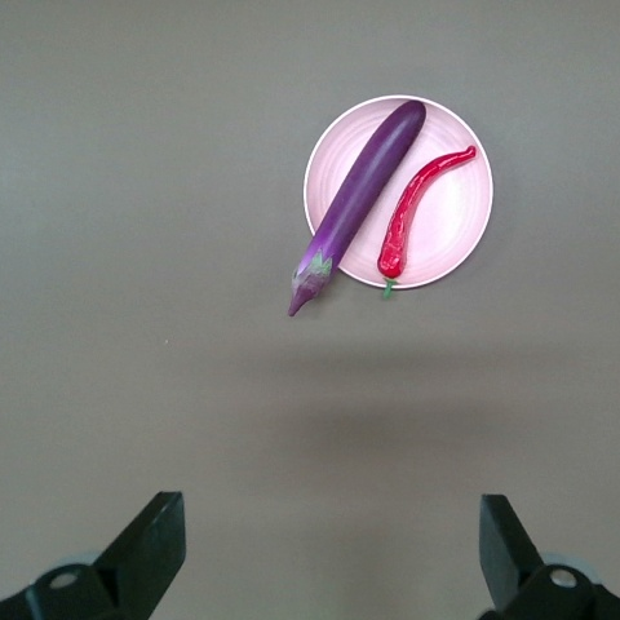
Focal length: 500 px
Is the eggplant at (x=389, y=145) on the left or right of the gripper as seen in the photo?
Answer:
I'd say right.
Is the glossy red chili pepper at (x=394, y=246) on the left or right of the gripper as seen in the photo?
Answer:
I'd say right.
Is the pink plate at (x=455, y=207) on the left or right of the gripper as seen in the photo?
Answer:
I'd say right.
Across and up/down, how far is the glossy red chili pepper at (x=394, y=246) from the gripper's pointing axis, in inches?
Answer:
The gripper should go 1.6 inches right and 4.0 inches up.
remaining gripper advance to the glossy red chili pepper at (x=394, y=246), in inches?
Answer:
14.4 inches.
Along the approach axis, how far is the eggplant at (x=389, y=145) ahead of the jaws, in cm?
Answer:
Around 35.2 centimetres forward.
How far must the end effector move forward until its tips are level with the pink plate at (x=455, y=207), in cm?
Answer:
Estimated 37.8 centimetres.
